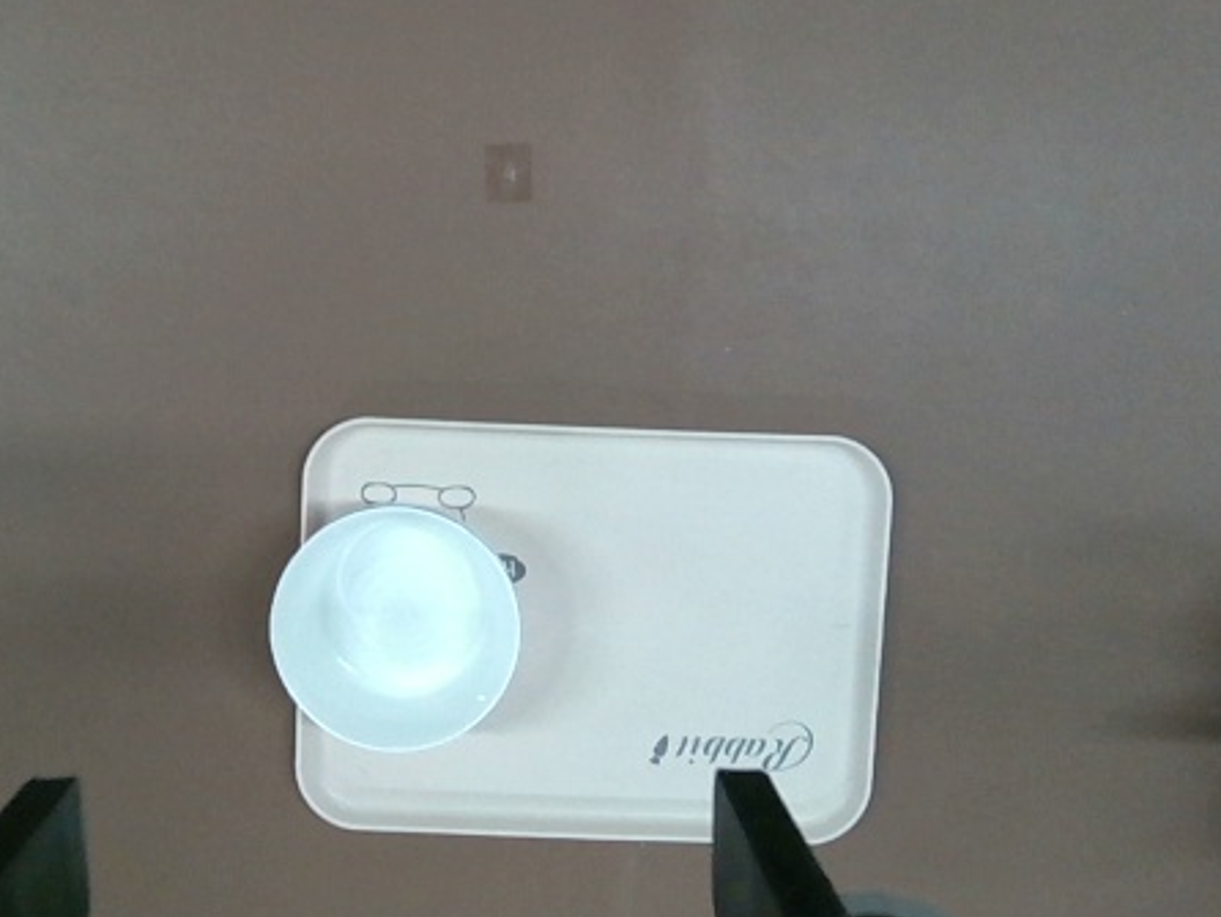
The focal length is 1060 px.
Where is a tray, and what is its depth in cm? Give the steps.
Position in the image: (702, 573)
Edges: (584, 836), (599, 428)
Apparent size = sqrt((599 - 584)^2 + (836 - 428)^2) = 408 px
Actual size ≈ 22.2 cm
Depth = focal length * actual size / apparent size = 1060 * 22.2 / 408 = 57.7 cm
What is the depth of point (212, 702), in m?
0.569
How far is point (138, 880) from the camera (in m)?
0.576
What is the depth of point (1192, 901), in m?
0.577
